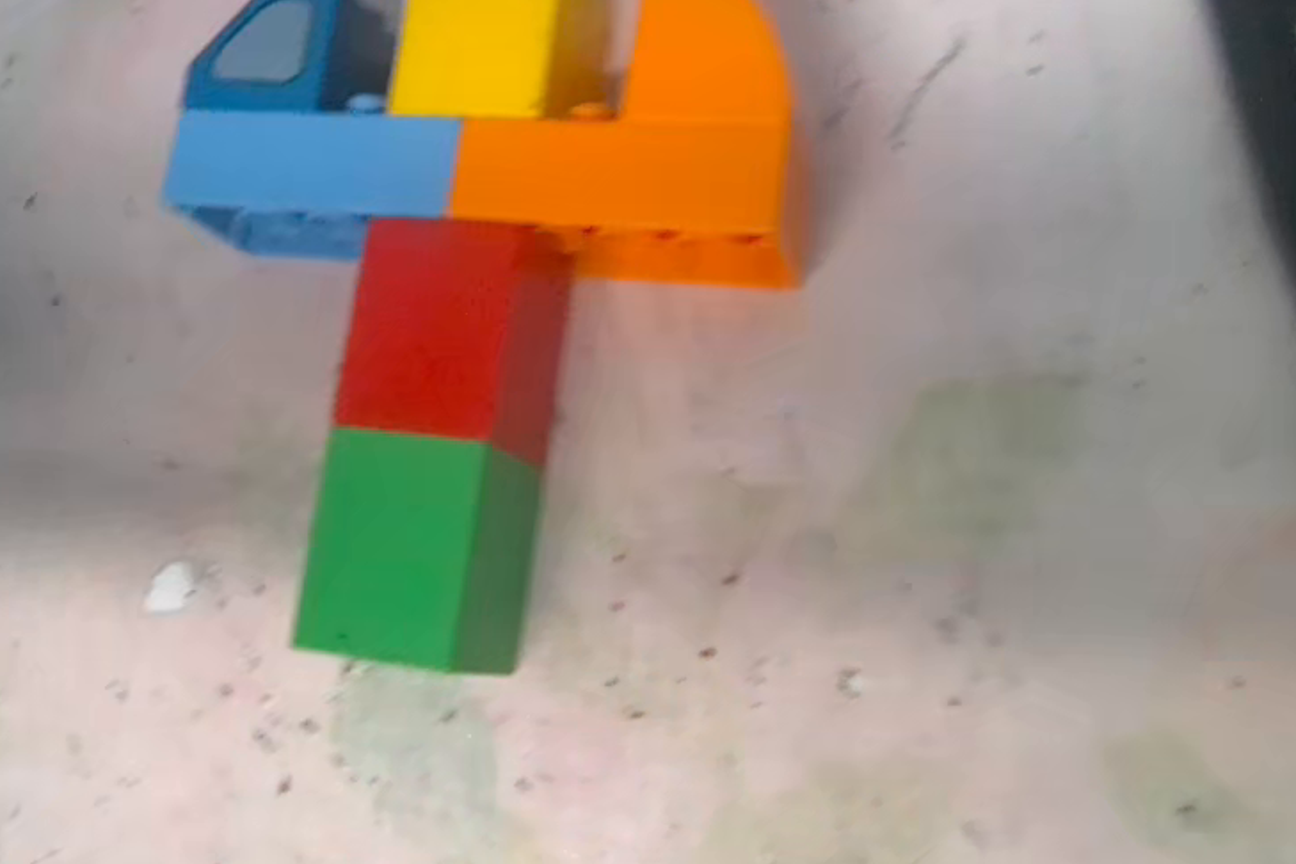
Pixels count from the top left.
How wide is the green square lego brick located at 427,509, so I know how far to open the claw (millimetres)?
42 millimetres
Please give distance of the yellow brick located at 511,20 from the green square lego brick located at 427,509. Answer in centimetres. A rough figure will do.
9 centimetres
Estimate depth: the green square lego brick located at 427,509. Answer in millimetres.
218 millimetres
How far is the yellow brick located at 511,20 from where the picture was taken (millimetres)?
239 millimetres
